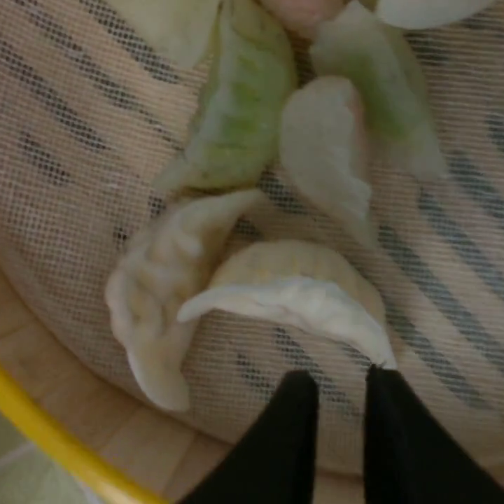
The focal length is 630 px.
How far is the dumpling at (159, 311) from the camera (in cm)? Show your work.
True size ≈ 4.4 cm
Edges: (136, 378), (199, 199)
Size in the image = √((199 - 136)² + (378 - 199)²) = 190 px
Depth = focal length · true size / size in the image = 630 · 4.4 / 190 = 14.6 cm
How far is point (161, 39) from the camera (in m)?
0.147
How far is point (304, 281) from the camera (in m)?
0.148
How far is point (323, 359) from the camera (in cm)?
16.6
